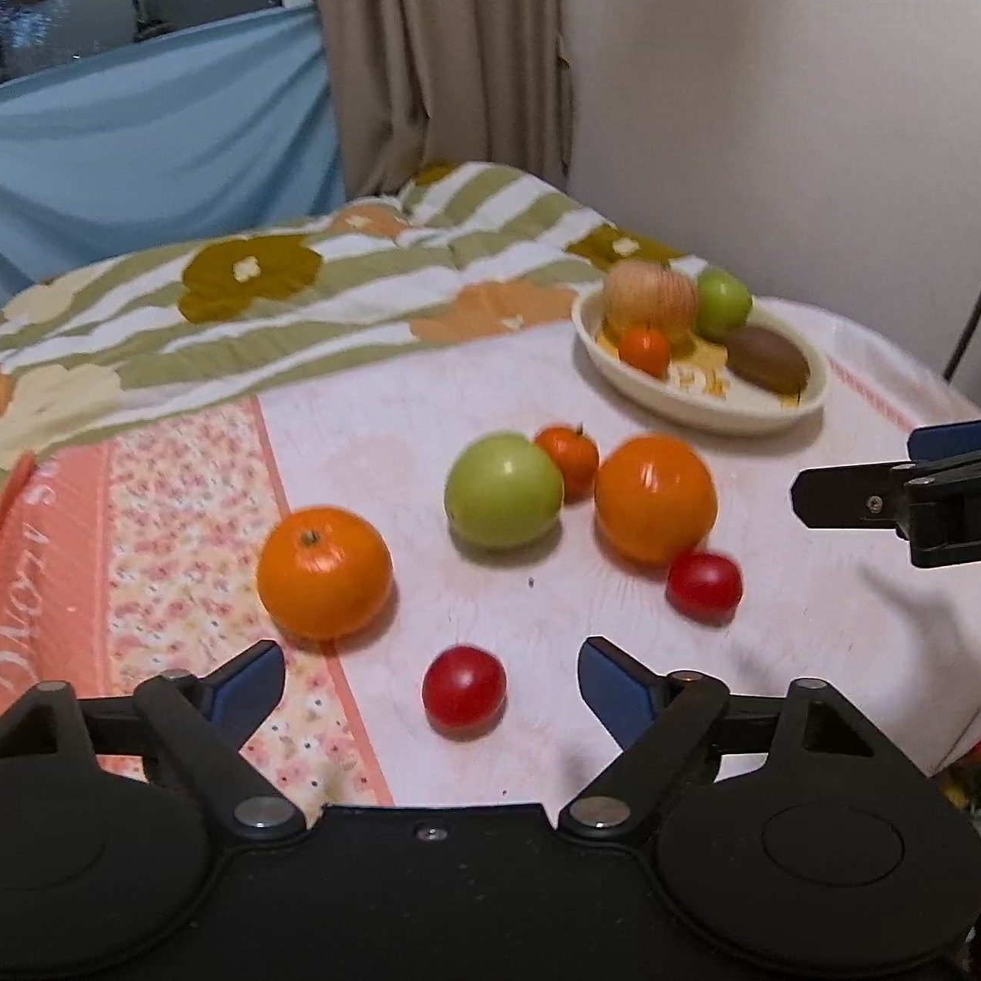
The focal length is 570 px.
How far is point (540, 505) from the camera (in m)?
0.250
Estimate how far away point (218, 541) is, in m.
0.285
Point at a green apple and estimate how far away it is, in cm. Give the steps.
Pixel: (503, 490)
Opposite edges: (444, 507), (562, 477)
Span in pixels = √((562 - 444)² + (507 - 477)²) = 122 px
Physical span ≈ 5.6 cm
Depth = focal length × physical span / span in pixels = 570 × 5.6 / 122 = 26.2 cm
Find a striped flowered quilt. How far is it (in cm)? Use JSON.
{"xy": [260, 311], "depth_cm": 82.1}
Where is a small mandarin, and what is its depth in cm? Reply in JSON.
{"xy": [567, 457], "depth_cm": 27.8}
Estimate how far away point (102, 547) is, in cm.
28.4
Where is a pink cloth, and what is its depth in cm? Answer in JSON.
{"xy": [366, 417], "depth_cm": 35.0}
